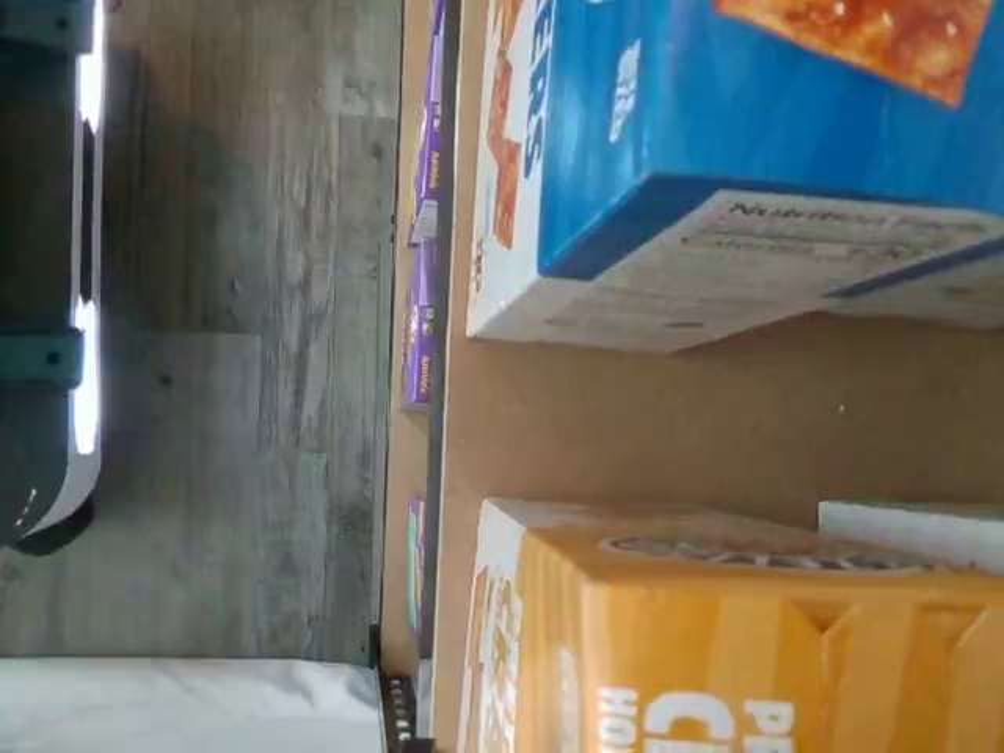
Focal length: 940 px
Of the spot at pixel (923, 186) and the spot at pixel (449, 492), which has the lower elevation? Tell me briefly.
It's the spot at pixel (449, 492).

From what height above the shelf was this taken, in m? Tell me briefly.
It's 0.326 m up.

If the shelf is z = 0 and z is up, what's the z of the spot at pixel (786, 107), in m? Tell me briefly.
Its height is 0.215 m.

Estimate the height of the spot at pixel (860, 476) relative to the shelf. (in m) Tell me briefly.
It's 0.000 m up.

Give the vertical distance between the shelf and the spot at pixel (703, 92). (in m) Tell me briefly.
Its height is 0.213 m.

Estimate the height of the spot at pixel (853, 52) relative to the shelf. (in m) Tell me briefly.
It's 0.216 m up.

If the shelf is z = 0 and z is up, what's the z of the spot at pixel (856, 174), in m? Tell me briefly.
It's 0.216 m up.

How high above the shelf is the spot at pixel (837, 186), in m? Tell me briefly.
Its height is 0.215 m.

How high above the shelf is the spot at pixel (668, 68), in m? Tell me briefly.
Its height is 0.211 m.

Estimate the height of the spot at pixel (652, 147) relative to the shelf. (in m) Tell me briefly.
It's 0.210 m up.

